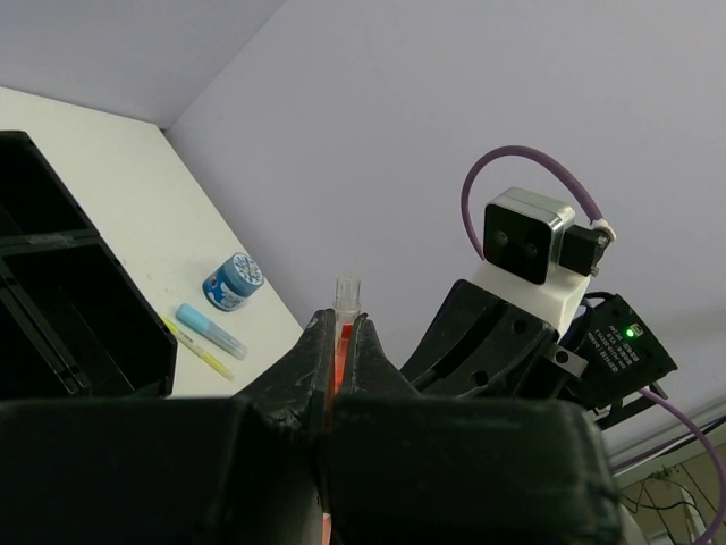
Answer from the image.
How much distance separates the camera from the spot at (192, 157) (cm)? 90.9 centimeters
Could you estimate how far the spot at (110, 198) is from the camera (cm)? 63.8 centimeters
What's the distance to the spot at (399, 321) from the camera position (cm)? 83.8 centimeters
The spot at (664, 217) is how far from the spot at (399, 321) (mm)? 460 millimeters
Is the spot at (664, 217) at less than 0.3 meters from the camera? no
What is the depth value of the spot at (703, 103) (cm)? 64.1 centimeters
